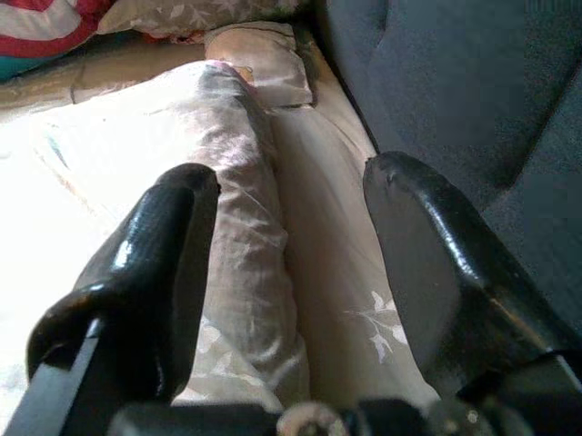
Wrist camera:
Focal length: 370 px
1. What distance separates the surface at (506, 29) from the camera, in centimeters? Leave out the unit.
21.3
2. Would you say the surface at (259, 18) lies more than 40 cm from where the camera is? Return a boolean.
True
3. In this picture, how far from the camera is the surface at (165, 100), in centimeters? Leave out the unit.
46.8
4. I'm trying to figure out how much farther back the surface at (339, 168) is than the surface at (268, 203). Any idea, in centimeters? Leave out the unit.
14.5
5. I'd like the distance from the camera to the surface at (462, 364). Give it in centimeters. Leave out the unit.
6.2
